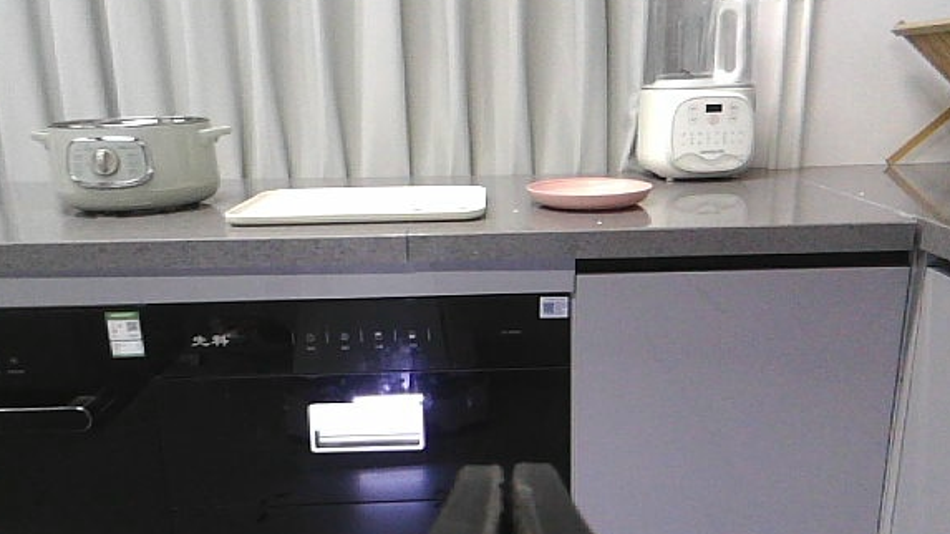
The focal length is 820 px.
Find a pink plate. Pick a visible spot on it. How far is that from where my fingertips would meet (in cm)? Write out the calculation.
Where the fingertips would meet: pixel (508, 526), depth ≈ 12.0 cm
Pink plate: pixel (602, 198), depth ≈ 119.8 cm
Ahead = object depth - fingertip depth = 119.8 - 12.0 = 107.8 cm
Right of the fingertips ≈ 13.9 cm
Down from the fingertips ≈ -21.1 cm
Straight-line distance = √(ahead² + right² + down²) = √(107.8² + 13.9² + (-21.1)²) = 110.7 cm
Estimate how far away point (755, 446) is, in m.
1.20
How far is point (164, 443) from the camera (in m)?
1.18
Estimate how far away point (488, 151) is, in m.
1.71
